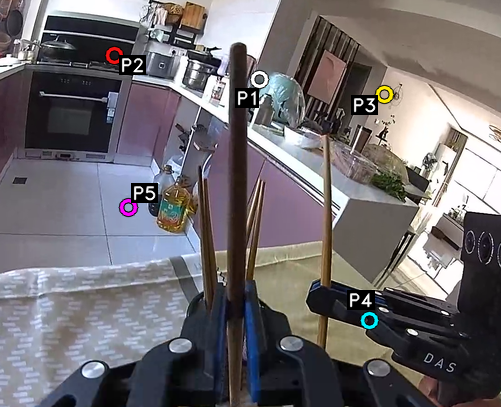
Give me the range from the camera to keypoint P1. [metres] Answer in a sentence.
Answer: I'd estimate 1.79 metres.
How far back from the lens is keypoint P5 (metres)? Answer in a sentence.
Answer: I'd say 1.77 metres.
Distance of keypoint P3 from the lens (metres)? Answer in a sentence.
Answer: I'd estimate 4.24 metres.
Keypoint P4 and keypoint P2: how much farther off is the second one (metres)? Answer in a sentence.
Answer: It's 1.92 metres deeper.
